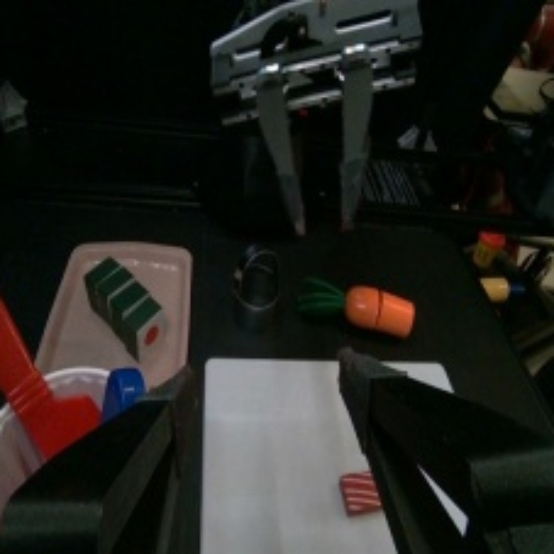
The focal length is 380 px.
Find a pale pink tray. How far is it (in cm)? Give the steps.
Pixel: (74, 335)
Edges: (54, 301), (190, 320)
Size in pixels = sqrt((190 - 54)**2 + (320 - 301)**2) = 137 px
Physical size ~ 14.8 cm
Distance = focal length * physical size / size in pixels = 380 * 14.8 / 137 = 41.1 cm
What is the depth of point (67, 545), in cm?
6.8
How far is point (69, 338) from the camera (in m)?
0.40
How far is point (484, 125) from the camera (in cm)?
73.4
